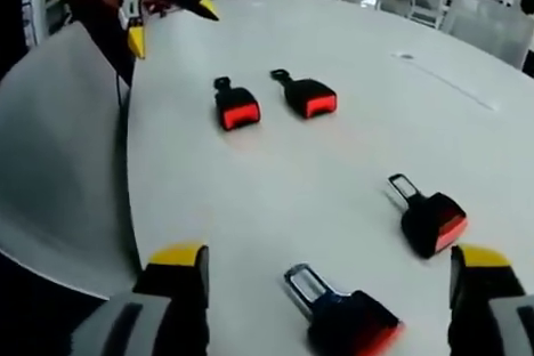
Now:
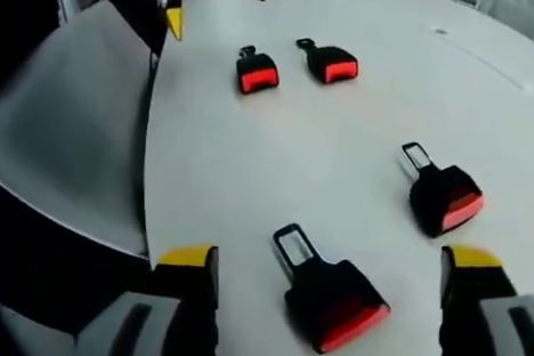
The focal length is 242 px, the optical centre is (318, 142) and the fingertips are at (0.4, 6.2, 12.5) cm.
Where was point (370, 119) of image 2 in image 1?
[353, 152]
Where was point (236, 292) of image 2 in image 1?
[257, 334]
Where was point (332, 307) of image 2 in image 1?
[356, 334]
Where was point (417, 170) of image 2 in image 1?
[405, 200]
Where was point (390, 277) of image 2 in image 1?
[396, 300]
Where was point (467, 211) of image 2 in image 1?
[456, 232]
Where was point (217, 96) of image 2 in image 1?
[197, 132]
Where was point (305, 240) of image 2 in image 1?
[315, 277]
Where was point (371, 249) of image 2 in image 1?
[375, 276]
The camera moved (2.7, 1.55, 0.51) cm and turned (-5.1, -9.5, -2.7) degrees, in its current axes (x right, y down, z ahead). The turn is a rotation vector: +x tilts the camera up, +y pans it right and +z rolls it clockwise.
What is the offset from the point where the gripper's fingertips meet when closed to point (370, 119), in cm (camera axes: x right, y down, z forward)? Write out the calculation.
Same point in image 1: (353, 152)
Lens distortion: small
Corrected for the turn = (353, 152) rotated by (5.1, 9.5, 2.7) degrees = (395, 133)
Parallax in x = 395 - 370 = 25 px
Pixels from centre = 395 - 318 = 77 px
Depth = (focal length × move right - pixels from centre × move ahead) / parallax = (242 × 2.7 - 77 × 0.51) / 25 = (653.4 - 39.27) / 25 = 614.13 / 25 = 24.6 cm
Right of the camera = (x - centre x) × depth / focal length = (370 - 318) × 24.6 / 242 = 5.3 cm
Down from the camera = (y - centre y) × depth / focal length = (119 - 142) × 24.6 / 242 = -2.3 cm
Offset = (right, down, depth) - fingertips = (5.3, -2.3, 24.6) - (0.4, 6.2, 12.5) = (4.9, -8.5, 12.1) cm
Would closing now pinch that exact spot? no
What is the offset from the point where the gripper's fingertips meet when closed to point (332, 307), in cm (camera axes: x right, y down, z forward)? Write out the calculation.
Same point in image 1: (356, 334)
Lens distortion: too large to triangulate
Estimated depth ≈ 10.5 cm
Right of the camera ≈ 0.7 cm
Down from the camera ≈ 8.6 cm
Offset = (right, down, depth) - fingertips = (0.7, 8.6, 10.5) - (0.4, 6.2, 12.5) = (0.3, 2.4, -2.0) cm
Would closing now pinch that exact spot? no
